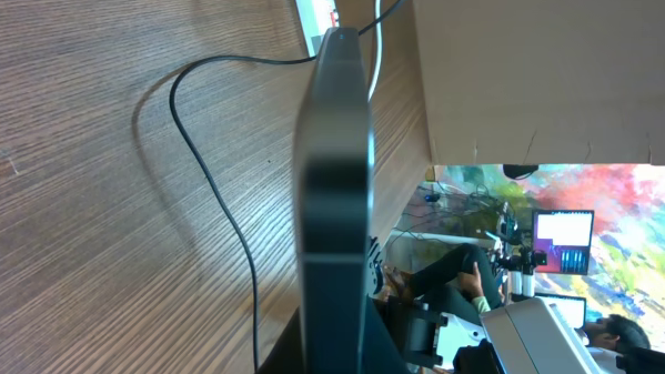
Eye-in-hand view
Input: Checking: how far is point 575,346 from point 435,335, in cm?
Output: 36.9
Input: Say the depth of point 461,353. (in cm)
Output: 18.2
Input: Now find how far point 243,1 is from point 10,82. (in cm)
Output: 22.4
Input: Is point 435,335 at a shallower depth than point 565,250? Answer yes or no.
Output: Yes.
Input: I want to know how far point 243,1 is from the camera. (in cm)
Output: 37.1
Input: Depth order question: does point 575,346 come after point 134,271 going away from the camera? Answer yes or no.
Output: No.
Input: Can you tell how far point 10,82 is from the camera, in cm?
Output: 22.0
